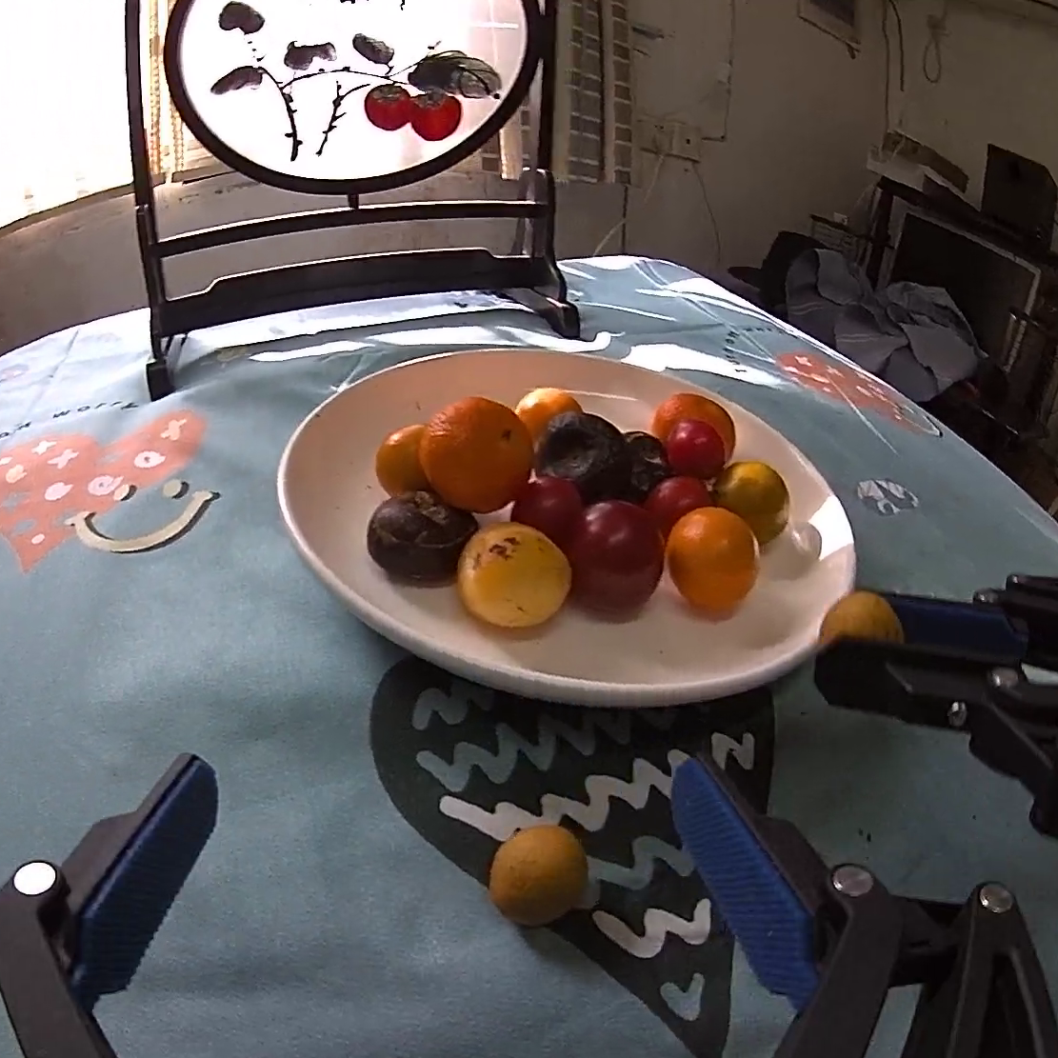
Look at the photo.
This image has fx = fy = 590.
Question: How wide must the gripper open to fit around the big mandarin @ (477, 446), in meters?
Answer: 0.042 meters.

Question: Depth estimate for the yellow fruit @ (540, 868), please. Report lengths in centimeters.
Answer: 13.3 centimeters.

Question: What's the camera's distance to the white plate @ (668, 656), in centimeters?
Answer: 19.9 centimeters.

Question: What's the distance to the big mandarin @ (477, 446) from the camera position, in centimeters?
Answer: 20.6 centimeters.

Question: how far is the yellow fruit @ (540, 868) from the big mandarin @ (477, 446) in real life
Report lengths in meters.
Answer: 0.142 meters.

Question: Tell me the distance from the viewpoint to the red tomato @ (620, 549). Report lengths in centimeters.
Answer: 19.7 centimeters.

